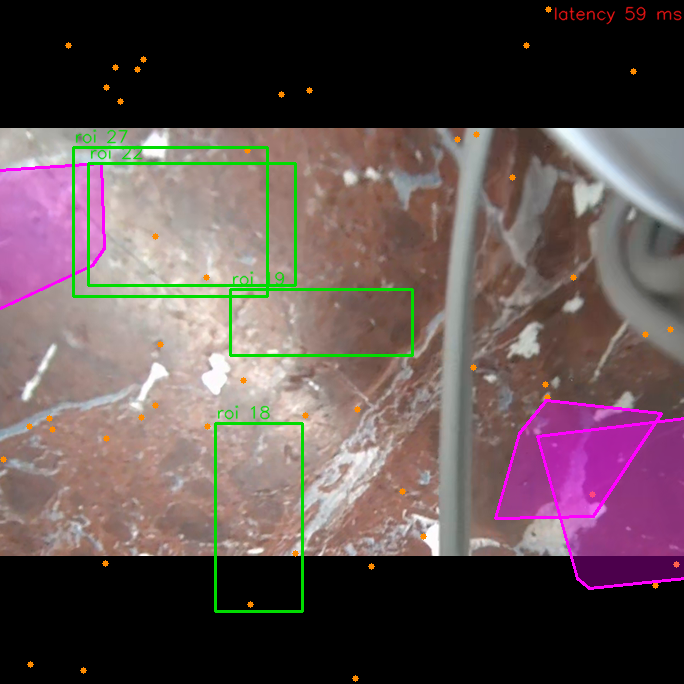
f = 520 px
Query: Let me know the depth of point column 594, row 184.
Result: 10.0 centimeters.
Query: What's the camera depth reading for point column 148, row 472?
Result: 13.0 centimeters.
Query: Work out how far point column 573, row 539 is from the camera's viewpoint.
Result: 12.9 centimeters.
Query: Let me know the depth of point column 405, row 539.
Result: 13.2 centimeters.
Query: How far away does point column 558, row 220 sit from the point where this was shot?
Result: 10.2 centimeters.
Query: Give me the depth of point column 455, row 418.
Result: 11.7 centimeters.
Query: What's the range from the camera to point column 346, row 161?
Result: 10.3 centimeters.
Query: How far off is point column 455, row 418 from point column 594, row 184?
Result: 5.3 centimeters.
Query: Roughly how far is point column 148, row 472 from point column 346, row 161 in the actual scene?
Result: 8.0 centimeters.
